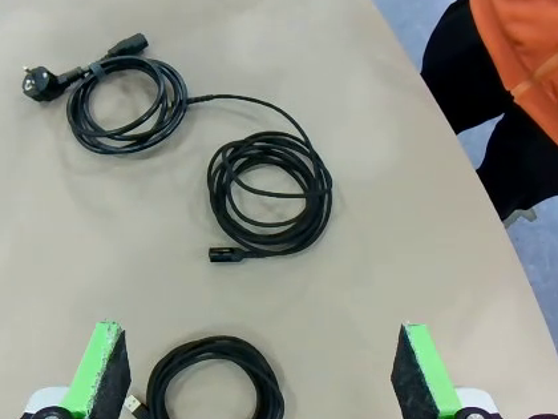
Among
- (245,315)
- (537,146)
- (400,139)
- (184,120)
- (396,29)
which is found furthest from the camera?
(396,29)

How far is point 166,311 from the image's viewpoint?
0.45m

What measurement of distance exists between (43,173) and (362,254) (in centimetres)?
34.8

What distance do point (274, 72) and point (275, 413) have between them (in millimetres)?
371

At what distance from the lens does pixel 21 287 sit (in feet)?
1.41

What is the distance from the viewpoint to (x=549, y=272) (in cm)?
152.5

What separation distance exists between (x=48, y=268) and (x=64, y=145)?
0.14 meters

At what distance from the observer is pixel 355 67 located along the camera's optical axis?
0.57m

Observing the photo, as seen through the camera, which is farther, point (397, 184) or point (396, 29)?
point (396, 29)

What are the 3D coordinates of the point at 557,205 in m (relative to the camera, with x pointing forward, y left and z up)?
(1.614, -1.051, 0.016)

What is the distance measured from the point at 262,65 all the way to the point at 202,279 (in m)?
0.26

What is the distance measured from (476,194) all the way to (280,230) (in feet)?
0.79

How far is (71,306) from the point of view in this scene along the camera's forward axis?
1.423 feet

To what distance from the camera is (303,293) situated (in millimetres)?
475

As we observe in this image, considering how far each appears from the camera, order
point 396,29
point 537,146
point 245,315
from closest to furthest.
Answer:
point 245,315 < point 537,146 < point 396,29

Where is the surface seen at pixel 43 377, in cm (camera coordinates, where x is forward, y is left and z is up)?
(40.8, 22.6, -16.3)

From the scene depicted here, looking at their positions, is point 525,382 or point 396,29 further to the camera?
point 396,29

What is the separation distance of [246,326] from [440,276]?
216 mm

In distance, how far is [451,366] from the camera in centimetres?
47.4

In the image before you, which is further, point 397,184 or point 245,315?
point 397,184

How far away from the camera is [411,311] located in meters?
0.49

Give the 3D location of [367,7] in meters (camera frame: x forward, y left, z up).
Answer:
(0.607, -0.122, 0.272)

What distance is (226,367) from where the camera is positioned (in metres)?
0.44
